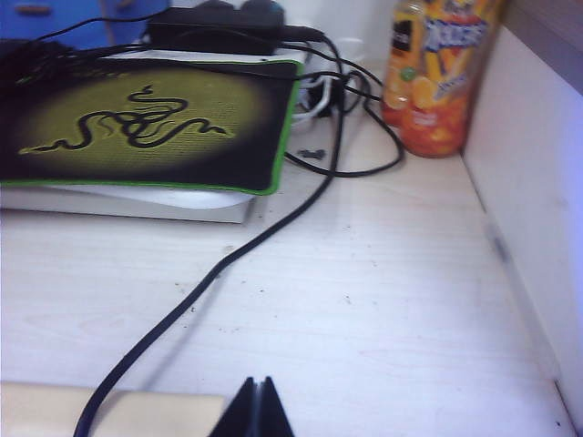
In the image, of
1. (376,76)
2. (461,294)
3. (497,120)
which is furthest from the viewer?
(376,76)

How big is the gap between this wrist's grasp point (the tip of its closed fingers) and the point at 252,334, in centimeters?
17.6

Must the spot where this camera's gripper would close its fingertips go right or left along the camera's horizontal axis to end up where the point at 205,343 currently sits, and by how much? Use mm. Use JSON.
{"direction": "left", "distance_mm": 49}

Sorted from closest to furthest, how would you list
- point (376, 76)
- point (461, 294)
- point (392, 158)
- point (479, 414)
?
point (479, 414) → point (461, 294) → point (392, 158) → point (376, 76)

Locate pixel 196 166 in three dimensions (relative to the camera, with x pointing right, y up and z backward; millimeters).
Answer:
(-73, 37, -300)

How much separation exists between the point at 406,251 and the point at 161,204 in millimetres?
193

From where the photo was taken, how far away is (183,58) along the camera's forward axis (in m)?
0.489

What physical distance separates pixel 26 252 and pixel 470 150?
40.4 cm

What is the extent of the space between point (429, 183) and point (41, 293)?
336 millimetres

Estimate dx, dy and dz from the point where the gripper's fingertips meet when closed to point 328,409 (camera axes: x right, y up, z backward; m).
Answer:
(0.026, -0.069, -0.133)

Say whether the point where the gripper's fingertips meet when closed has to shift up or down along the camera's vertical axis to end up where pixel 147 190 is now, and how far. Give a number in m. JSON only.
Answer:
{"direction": "up", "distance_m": 0.055}

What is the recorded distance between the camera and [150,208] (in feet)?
1.078

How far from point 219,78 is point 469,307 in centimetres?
32.1

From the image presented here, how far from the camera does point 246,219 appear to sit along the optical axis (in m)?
0.357

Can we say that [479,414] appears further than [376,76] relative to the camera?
No

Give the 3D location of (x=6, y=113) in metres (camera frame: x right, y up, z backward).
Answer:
(-0.254, 0.091, -0.364)

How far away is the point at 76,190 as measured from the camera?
0.323m

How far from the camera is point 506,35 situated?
1.136ft

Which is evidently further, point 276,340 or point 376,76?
point 376,76

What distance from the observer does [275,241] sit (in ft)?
1.099

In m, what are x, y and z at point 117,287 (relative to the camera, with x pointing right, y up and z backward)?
(-0.128, -0.050, -0.298)

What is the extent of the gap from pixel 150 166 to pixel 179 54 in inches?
10.19

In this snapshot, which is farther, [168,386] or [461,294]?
[461,294]

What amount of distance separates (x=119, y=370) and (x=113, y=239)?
0.126m

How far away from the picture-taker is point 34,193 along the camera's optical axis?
329 millimetres

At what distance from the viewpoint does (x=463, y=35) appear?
357mm

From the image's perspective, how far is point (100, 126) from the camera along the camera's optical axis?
348mm
